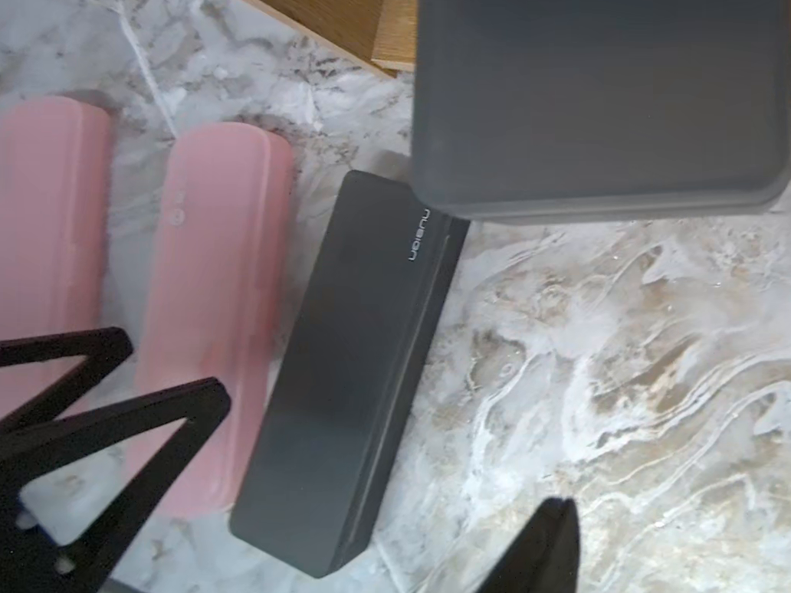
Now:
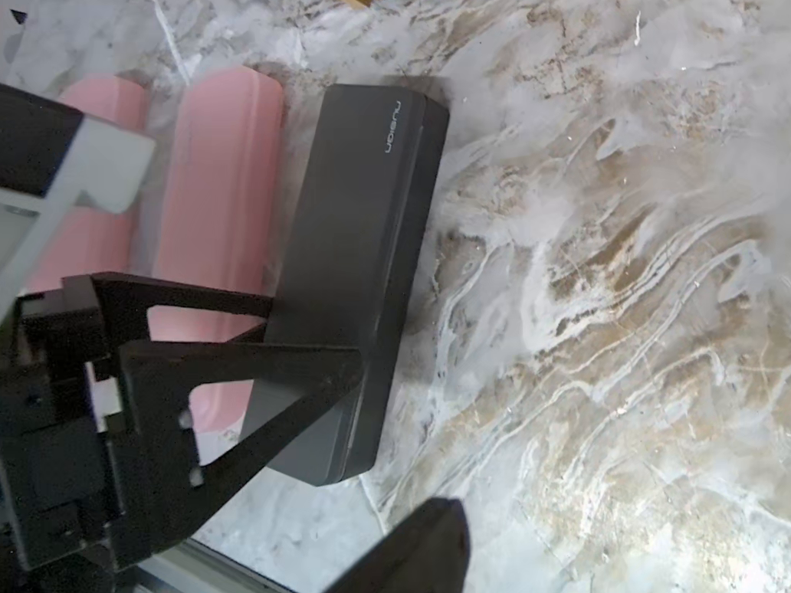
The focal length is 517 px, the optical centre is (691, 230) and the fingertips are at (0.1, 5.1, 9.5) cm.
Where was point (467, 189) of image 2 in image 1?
[507, 292]
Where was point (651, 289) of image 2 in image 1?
[691, 415]
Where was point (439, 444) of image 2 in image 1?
[474, 540]
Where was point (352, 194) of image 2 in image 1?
[377, 284]
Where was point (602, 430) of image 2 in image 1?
[640, 541]
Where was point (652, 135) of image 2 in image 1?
[698, 269]
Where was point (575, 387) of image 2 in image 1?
[614, 498]
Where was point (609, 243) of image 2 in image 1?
[652, 366]
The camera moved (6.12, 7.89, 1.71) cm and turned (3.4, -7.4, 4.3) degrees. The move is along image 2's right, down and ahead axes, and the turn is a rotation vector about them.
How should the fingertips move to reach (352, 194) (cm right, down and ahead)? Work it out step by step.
Same point in image 1: (377, 284)
Lens distortion: small
Without the rotation = (377, 284) rotated by (-3.4, 7.4, -4.3) degrees = (465, 330)
Shift in y = 330 - 194 = 136 px
Pixels from centre = 330 - 230 = 100 px
Depth = (focal length * move down - pixels from centre * move ahead) / shift = (517 * 7.89 - 100 * 1.71) / 136 = (4079.13 - 171) / 136 = 3908.13 / 136 = 28.7 cm
Right of the camera = (x - centre x) * depth / focal length = (352 - 691) * 28.7 / 517 = -18.8 cm
Down from the camera = (y - centre y) * depth / focal length = (194 - 230) * 28.7 / 517 = -2.0 cm
From the fingertips = (right, down, depth) - fingertips = (-18.8, -2.0, 28.7) - (0.1, 5.1, 9.5) = (-18.9, -7.1, 19.2) cm
If I closed now, would that point be between the fingertips? no
